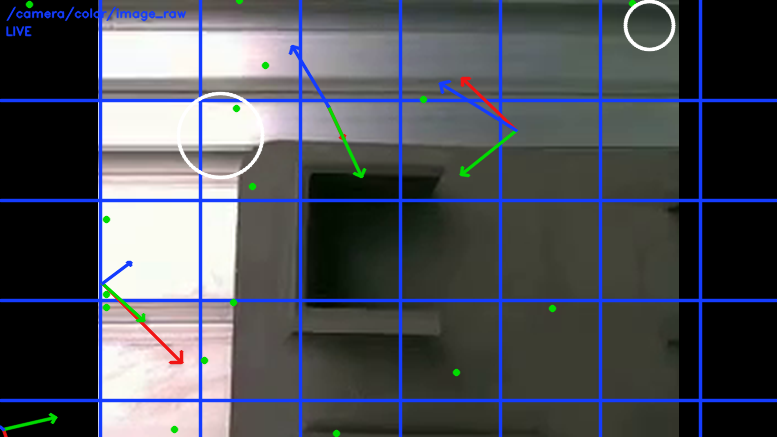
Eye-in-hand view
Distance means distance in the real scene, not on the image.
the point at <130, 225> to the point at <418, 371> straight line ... 0.082 m
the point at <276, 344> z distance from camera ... 0.217 m
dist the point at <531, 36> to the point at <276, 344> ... 0.105 m
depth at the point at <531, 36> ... 0.236 m
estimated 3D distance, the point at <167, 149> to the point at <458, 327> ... 0.087 m
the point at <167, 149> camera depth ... 0.228 m
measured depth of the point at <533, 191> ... 0.224 m
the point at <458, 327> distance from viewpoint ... 0.219 m
